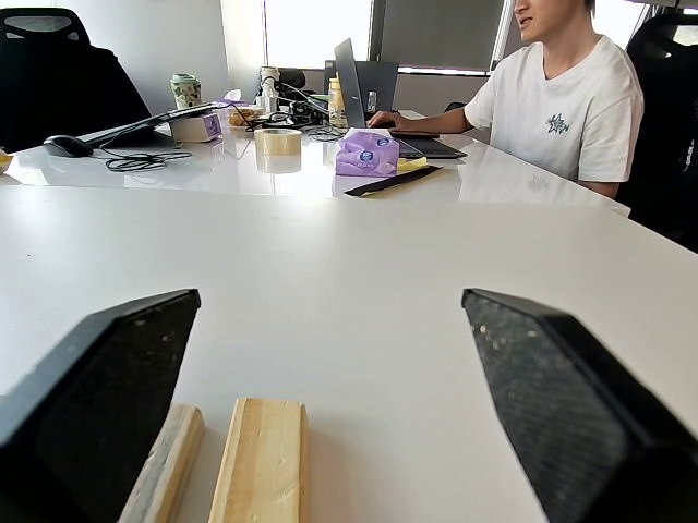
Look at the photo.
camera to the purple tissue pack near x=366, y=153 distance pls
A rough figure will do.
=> approx. 58 cm
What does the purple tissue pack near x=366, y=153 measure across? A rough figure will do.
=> approx. 7 cm
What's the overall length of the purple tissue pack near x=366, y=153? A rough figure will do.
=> approx. 11 cm
